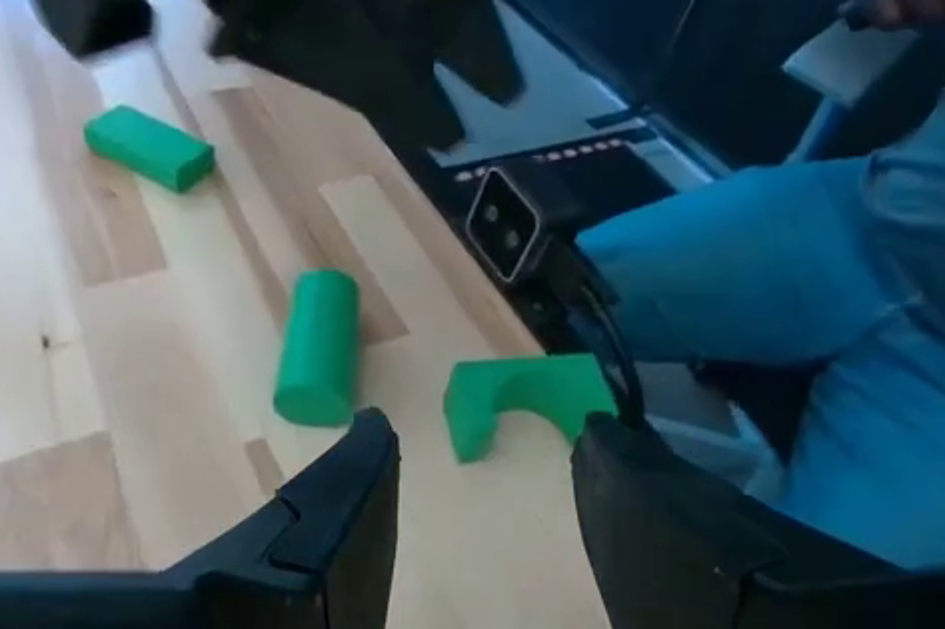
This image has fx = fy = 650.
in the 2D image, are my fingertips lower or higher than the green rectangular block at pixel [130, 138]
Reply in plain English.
In the 2D image, the fingertips appear lower than the green rectangular block at pixel [130, 138].
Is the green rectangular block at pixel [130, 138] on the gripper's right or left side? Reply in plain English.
The green rectangular block at pixel [130, 138] is positioned to the gripper's left.
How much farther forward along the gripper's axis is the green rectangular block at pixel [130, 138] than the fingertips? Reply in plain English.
The approach-axis offset between the TCP and the green rectangular block at pixel [130, 138] is 9.6 inches.
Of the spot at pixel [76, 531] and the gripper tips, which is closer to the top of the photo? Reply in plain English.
The gripper tips are nearer the top of the photo than the spot at pixel [76, 531].
